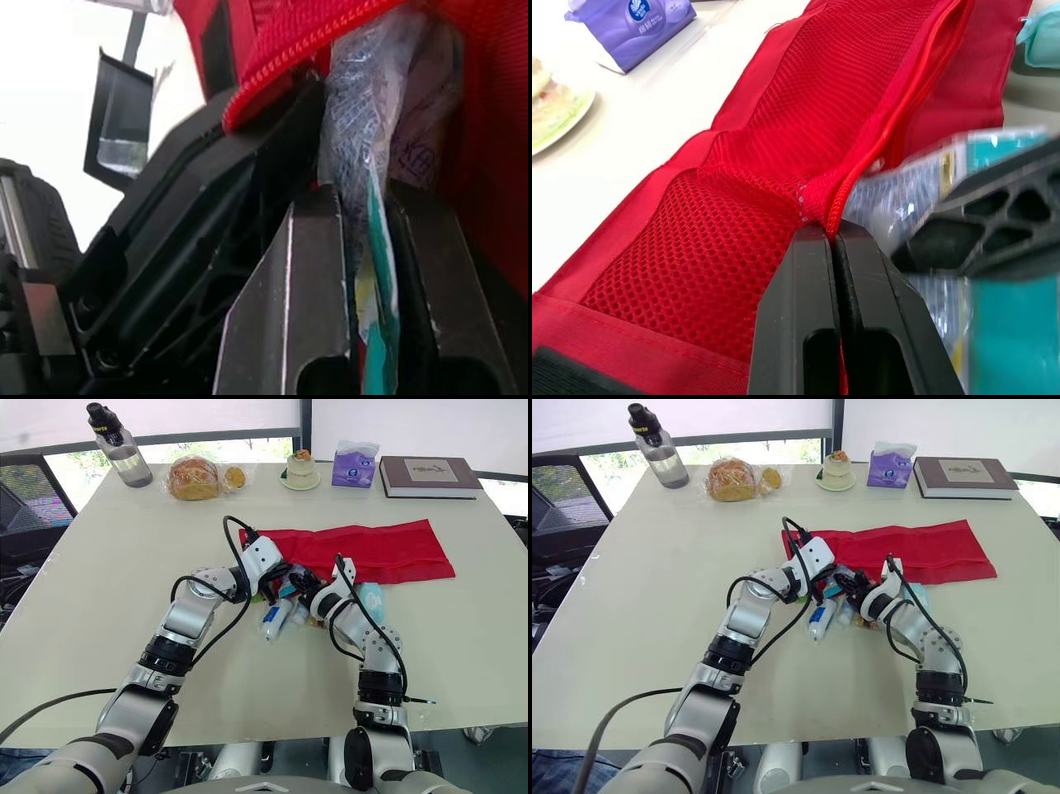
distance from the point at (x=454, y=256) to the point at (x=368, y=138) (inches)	1.0
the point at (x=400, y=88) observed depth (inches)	3.3
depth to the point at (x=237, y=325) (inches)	2.6
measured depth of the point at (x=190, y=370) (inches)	4.8
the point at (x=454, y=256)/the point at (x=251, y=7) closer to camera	point at (x=454, y=256)
